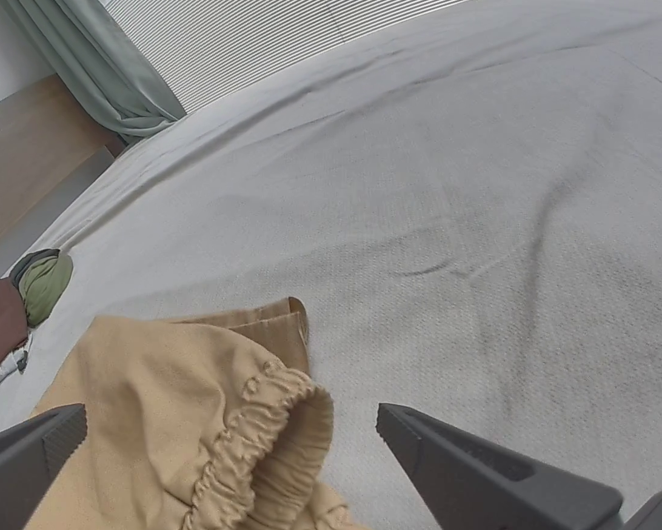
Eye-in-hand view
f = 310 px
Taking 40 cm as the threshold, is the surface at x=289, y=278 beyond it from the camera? nope
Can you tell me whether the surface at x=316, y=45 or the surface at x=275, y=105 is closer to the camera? the surface at x=275, y=105
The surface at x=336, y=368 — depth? 15.7 cm
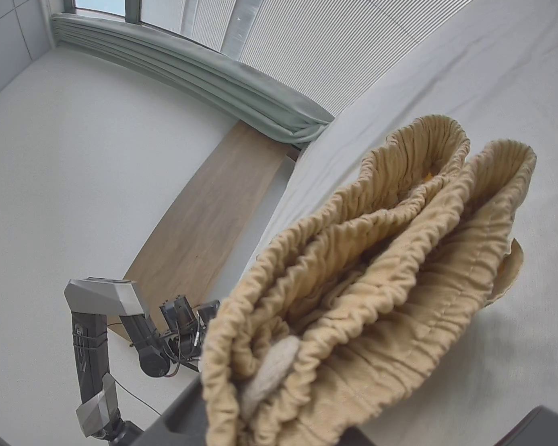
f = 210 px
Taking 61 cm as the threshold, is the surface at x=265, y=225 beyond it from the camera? yep
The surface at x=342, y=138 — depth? 83.5 cm
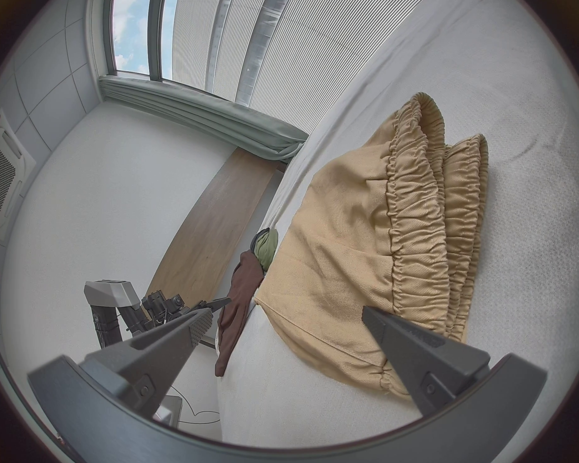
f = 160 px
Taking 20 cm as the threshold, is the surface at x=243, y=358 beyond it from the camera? yep
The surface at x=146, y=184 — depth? 92.9 cm
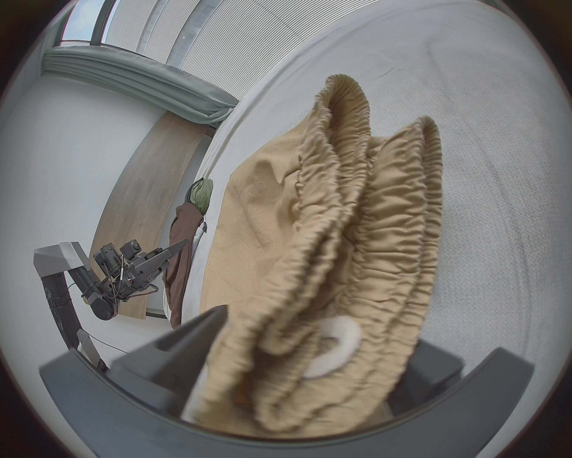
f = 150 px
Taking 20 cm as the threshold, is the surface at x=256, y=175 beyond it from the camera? nope
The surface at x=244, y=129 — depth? 40.8 cm
